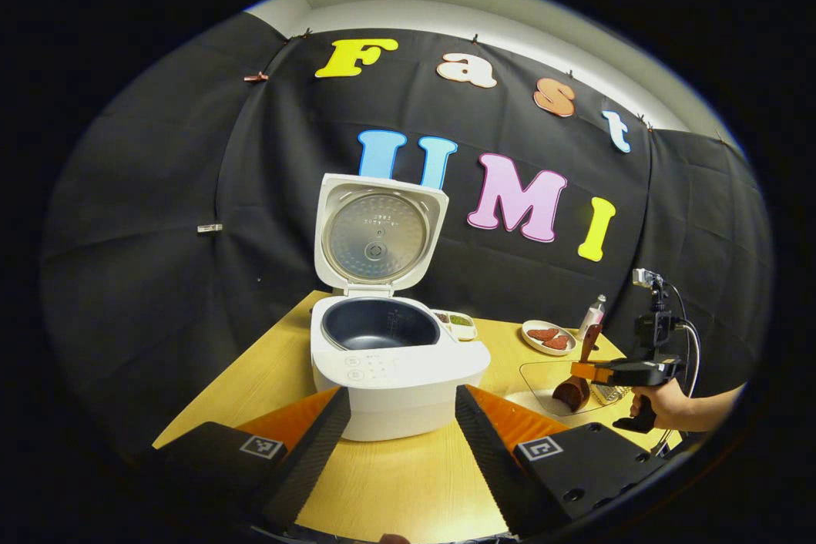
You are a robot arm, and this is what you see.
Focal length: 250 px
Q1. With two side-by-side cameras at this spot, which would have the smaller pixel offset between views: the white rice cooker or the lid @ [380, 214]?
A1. The lid.

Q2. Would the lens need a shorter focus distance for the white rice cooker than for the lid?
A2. Yes.

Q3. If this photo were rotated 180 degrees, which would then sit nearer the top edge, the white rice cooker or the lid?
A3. The white rice cooker.

